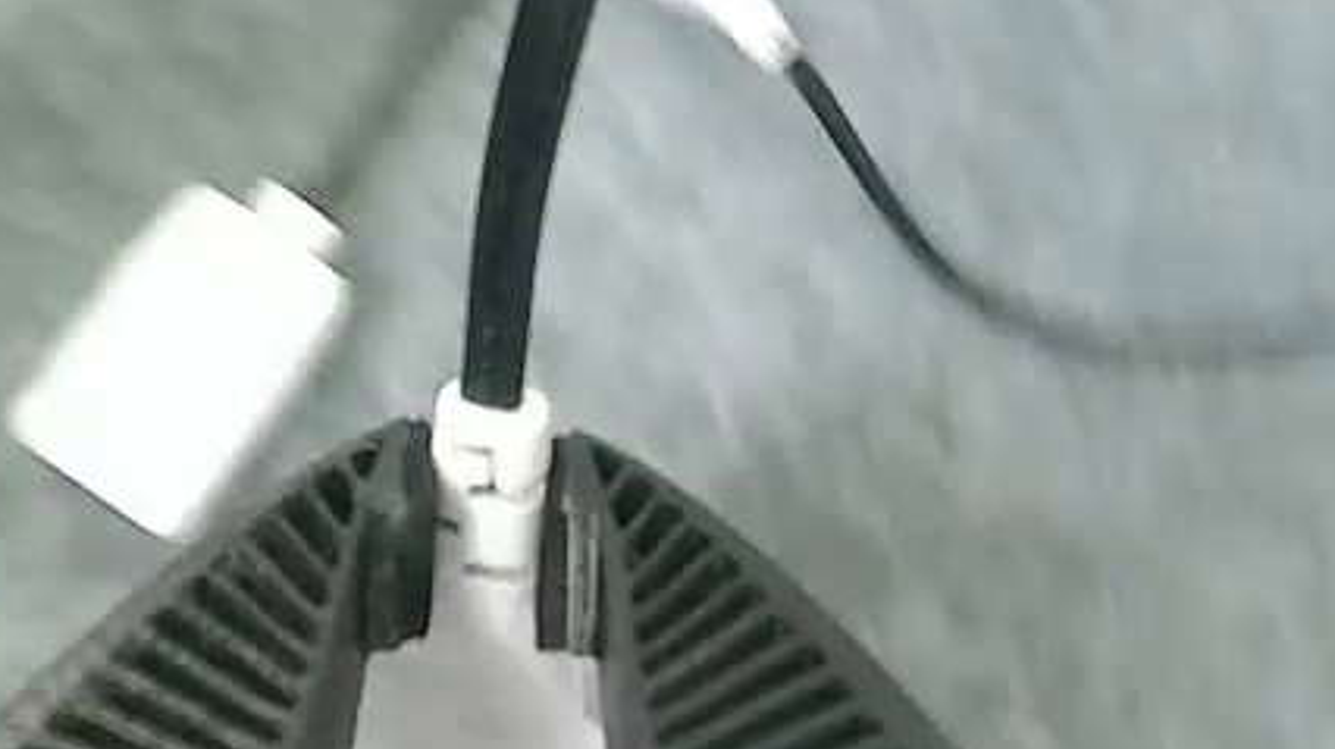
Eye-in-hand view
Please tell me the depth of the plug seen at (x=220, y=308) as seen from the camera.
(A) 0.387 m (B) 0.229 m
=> (B) 0.229 m
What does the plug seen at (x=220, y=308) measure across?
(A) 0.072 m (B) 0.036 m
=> (B) 0.036 m
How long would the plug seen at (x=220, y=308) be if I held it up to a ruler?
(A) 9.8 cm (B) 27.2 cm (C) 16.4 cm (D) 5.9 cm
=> (D) 5.9 cm
